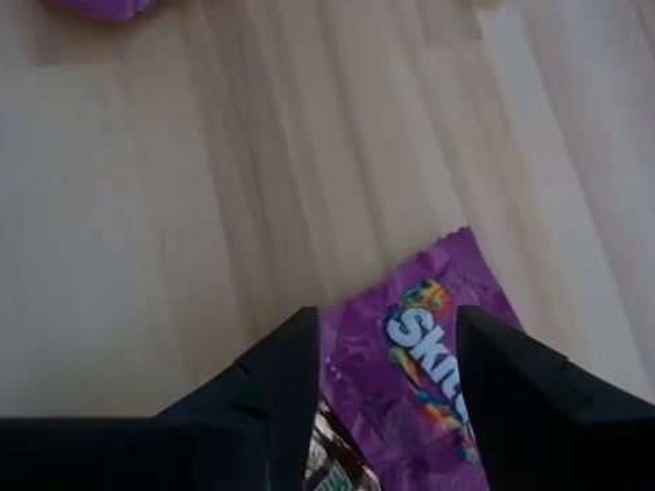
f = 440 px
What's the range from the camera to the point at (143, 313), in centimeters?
12.9 centimetres
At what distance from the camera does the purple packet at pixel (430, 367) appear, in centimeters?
13.7 centimetres
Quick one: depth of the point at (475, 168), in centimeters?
16.7 centimetres
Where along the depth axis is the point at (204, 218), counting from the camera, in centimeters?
13.8 centimetres
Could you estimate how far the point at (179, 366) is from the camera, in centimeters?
12.8 centimetres
